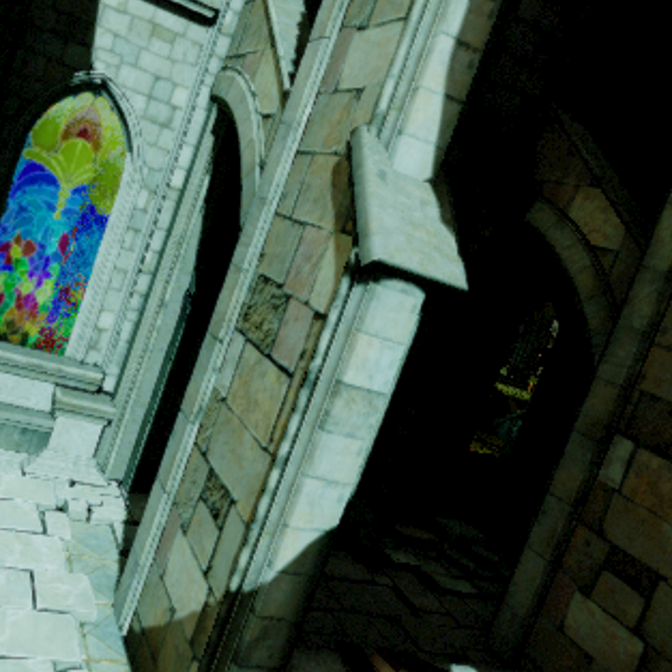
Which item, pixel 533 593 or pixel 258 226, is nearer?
pixel 258 226

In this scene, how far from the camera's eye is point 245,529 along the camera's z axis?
6154 mm

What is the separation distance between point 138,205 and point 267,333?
491 centimetres

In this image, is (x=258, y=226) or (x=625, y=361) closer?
(x=258, y=226)

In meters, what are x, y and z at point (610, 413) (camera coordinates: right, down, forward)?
(3.60, 0.98, 10.49)

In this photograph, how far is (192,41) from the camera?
10.0m

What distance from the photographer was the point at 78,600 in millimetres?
7823

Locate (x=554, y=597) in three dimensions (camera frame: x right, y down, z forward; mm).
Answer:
(2840, 3519, 10667)

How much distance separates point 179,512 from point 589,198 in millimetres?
8132

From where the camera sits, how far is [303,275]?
635 centimetres

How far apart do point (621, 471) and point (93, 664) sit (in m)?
7.11

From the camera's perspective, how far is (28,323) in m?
18.0

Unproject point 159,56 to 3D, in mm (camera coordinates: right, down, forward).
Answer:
(-2718, -4309, 9892)

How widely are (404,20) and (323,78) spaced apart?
1.30m

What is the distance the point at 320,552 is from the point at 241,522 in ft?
2.42

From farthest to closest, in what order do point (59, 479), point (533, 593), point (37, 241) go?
point (37, 241)
point (533, 593)
point (59, 479)

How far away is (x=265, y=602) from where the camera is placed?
234 inches

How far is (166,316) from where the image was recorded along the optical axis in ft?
34.7

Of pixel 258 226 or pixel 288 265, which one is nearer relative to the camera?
pixel 288 265

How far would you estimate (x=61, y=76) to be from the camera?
9291 mm

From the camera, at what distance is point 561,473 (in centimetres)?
1089

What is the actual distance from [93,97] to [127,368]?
972cm

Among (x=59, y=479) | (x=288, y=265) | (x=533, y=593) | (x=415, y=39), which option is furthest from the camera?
(x=533, y=593)
